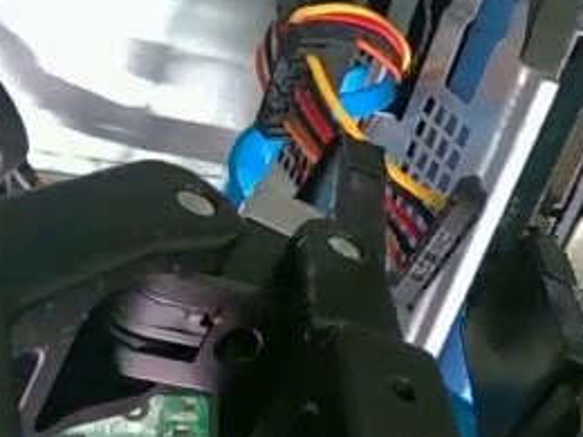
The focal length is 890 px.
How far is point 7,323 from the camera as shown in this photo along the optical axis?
0.261ft

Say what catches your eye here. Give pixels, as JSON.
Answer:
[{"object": "black wire connector", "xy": [440, 245]}]

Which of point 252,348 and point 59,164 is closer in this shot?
point 252,348

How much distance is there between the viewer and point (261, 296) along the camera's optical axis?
0.119 meters

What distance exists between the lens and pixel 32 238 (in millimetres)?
92

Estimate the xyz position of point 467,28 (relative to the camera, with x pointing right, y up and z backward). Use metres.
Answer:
(0.045, 0.048, -0.227)

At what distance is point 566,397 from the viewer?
0.403 feet

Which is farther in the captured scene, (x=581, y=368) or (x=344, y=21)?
(x=344, y=21)

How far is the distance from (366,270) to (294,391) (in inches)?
1.00

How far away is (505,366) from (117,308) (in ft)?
0.218

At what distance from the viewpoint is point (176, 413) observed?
375 mm

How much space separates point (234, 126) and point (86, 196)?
0.238 m

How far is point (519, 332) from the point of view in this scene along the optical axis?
143 millimetres

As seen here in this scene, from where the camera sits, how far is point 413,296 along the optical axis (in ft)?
0.715

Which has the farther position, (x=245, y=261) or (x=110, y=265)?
(x=245, y=261)

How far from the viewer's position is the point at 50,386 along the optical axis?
101 millimetres

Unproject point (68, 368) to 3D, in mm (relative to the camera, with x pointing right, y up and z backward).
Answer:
(-27, -18, -110)
